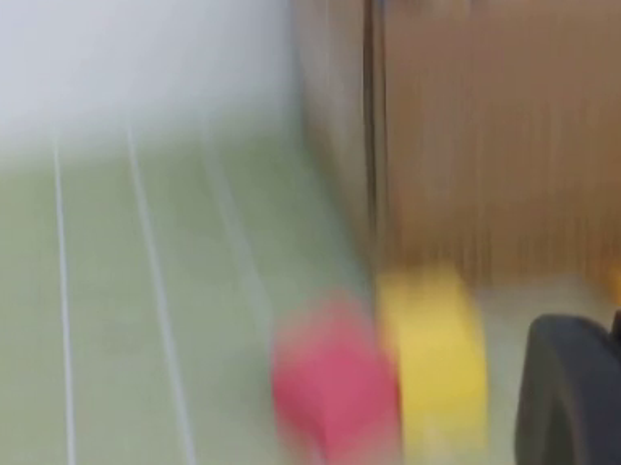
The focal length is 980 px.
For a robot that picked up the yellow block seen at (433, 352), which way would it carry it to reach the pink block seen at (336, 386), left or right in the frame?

left

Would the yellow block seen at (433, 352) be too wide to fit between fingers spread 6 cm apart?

no

